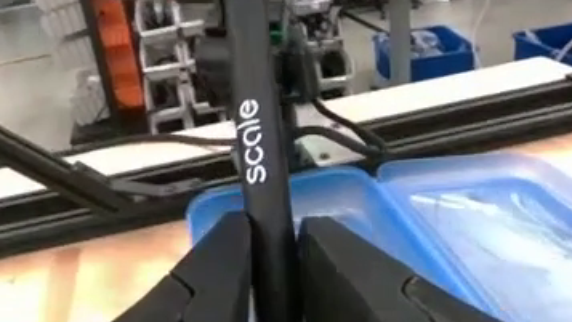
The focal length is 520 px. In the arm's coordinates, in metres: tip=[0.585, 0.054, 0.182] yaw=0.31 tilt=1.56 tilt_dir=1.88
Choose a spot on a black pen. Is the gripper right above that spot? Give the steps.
Black pen: at (250, 146)
Spot straight below the gripper: (271, 229)
Gap right in the image ≈ -0.001 m
Gap up in the image ≈ 0.000 m
Image right, in the arm's axes = (cos(yaw), sin(yaw)) = (cos(0.31), sin(0.31)) = (0.952, 0.305)
Image up, in the arm's axes = (-sin(yaw), cos(yaw)) = (-0.305, 0.952)
Move = gap right × image right + gap up × image up = -0.001 × (0.952, 0.305) + 0.000 × (-0.305, 0.952) = (-0.001, 0.000) m
Goal = tip + move = (0.585, 0.054) + (-0.001, 0.000) = (0.584, 0.054) m
Distance to move = √((-0.001)² + 0.000²) = 0.001 m
Lined up (within 0.02 m)? 0.001 < 0.02, so yes
